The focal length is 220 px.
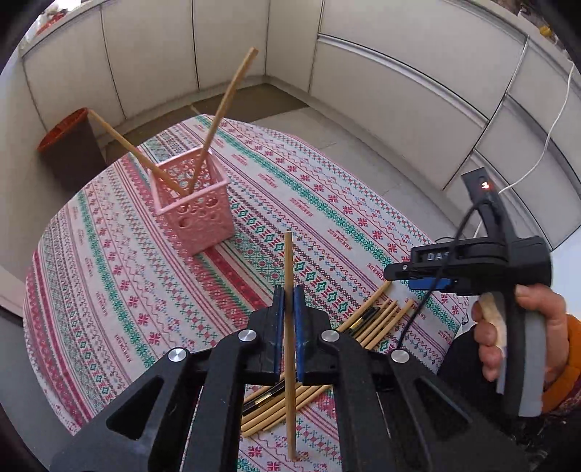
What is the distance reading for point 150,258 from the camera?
0.844 feet

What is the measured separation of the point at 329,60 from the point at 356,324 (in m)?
0.944

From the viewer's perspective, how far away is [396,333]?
0.774 feet

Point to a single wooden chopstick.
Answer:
(289,269)

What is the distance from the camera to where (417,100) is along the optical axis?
53.4 centimetres

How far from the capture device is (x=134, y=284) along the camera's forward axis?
0.775 feet

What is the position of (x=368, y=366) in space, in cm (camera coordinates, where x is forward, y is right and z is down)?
(6.3, 2.6, 4.3)

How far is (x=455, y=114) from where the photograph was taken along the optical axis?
1.477 ft

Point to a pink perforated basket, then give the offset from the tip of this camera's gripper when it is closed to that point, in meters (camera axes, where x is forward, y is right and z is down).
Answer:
(198,207), offset (0.075, -0.090, -0.064)

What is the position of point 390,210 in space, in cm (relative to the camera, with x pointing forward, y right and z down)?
(33.4, 16.0, -4.4)

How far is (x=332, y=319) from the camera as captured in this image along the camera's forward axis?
0.242 m

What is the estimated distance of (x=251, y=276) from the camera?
261mm

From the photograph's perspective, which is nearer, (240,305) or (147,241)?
(240,305)

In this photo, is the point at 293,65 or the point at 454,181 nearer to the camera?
the point at 454,181

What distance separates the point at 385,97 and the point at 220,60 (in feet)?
2.692

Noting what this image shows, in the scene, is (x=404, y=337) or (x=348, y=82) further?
(x=348, y=82)

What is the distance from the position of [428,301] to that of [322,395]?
188 mm

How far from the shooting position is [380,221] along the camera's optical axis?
320 millimetres
